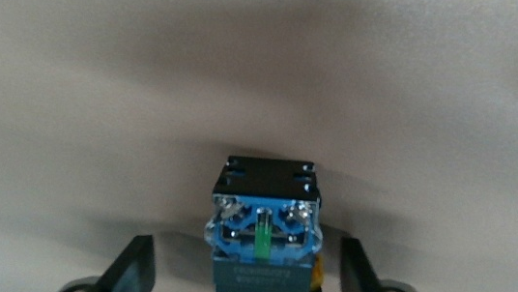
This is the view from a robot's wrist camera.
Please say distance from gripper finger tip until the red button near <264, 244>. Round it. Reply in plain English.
I'd put it at 5 centimetres.
